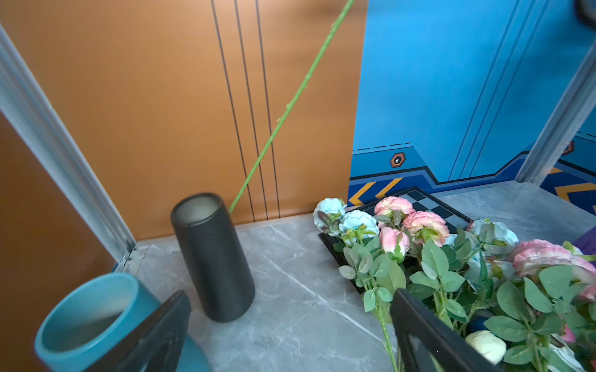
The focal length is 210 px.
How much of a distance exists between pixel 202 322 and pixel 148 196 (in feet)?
1.001

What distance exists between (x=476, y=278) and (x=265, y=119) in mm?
470

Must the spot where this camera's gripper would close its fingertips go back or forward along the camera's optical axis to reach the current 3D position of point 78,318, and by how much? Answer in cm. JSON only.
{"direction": "forward", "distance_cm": 9.8}

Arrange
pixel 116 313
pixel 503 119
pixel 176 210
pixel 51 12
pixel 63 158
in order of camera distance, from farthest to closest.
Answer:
pixel 503 119
pixel 63 158
pixel 51 12
pixel 176 210
pixel 116 313

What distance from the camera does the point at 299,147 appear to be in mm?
503

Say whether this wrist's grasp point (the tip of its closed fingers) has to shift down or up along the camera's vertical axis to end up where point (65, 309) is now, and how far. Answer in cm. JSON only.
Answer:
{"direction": "down", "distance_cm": 5.6}

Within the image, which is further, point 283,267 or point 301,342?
point 283,267

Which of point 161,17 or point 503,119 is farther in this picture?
point 503,119

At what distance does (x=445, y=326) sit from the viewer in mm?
73

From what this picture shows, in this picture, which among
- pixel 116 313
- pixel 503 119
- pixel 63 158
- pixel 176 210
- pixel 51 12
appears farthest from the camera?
pixel 503 119

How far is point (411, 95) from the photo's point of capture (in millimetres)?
486

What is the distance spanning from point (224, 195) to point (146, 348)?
1.607ft

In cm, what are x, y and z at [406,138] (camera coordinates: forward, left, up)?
(54.3, -29.9, 10.7)

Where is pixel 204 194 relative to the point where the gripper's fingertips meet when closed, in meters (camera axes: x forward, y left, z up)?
(0.219, 0.132, 0.034)

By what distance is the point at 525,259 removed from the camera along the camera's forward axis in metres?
0.327

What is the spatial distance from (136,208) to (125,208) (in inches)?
0.93

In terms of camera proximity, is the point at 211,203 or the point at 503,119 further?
the point at 503,119

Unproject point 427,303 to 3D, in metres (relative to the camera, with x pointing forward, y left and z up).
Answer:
(0.351, -0.229, -0.191)

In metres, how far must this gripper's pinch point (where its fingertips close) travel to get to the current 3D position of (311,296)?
0.342

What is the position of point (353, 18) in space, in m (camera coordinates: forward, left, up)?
(0.389, -0.115, 0.287)

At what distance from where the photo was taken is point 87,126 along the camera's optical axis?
1.334ft

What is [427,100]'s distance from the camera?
0.499 m

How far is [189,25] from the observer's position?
355 mm

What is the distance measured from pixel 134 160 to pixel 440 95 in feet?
2.344

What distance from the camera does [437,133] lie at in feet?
1.804

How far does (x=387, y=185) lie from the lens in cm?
61.2

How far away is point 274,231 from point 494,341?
418mm
